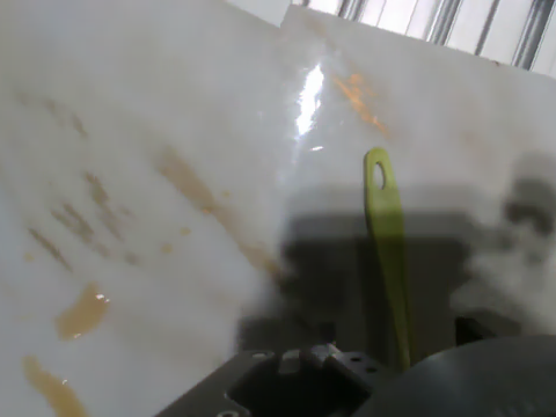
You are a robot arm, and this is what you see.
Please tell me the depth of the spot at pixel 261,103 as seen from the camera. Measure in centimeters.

23.5cm

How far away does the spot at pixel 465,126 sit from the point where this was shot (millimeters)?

230mm

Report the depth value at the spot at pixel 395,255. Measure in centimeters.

23.4cm

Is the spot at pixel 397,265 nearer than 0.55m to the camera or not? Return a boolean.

true

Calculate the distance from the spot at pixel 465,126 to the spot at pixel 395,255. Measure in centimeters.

6.5cm

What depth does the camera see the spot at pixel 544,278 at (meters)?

0.230m

